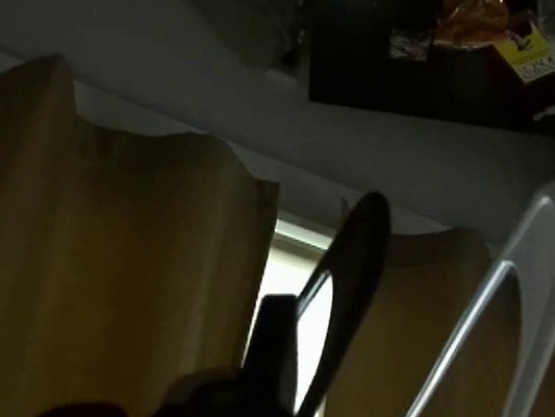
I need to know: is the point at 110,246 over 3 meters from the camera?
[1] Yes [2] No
2
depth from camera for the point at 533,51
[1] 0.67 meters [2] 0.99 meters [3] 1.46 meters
3
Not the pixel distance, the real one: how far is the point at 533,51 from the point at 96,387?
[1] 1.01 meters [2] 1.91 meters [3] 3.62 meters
1
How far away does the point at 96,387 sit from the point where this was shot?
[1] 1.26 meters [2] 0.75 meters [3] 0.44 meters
1
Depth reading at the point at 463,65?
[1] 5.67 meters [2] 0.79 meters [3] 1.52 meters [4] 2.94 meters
3
